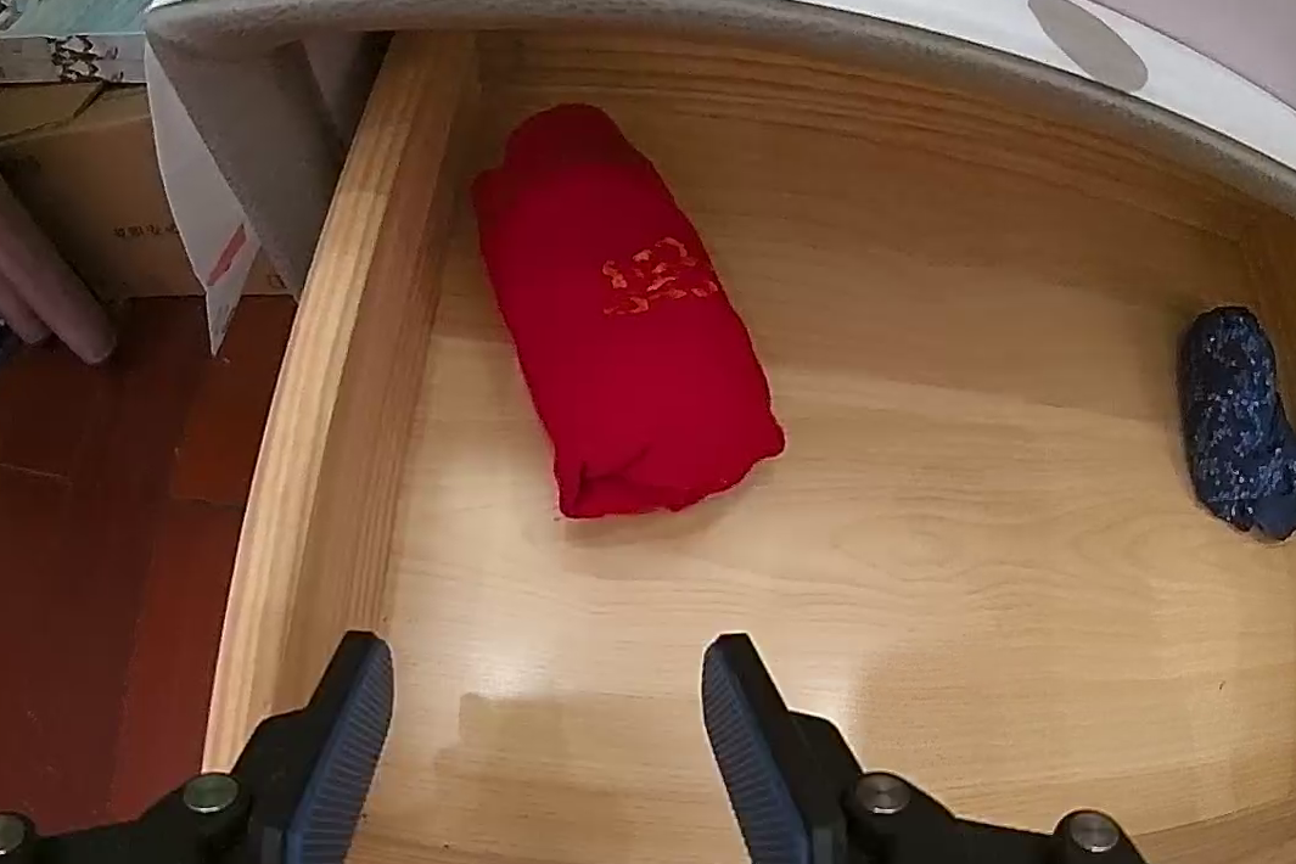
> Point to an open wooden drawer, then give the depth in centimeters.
<314, 387>, 17 centimeters
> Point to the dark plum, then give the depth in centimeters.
This photo doesn't show any dark plum.
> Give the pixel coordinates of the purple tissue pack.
I don't see any purple tissue pack in this image.
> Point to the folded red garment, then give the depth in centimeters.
<630, 326>, 20 centimeters
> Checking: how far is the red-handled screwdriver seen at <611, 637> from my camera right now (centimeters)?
I'd need a view that shows the red-handled screwdriver, and this one doesn't.
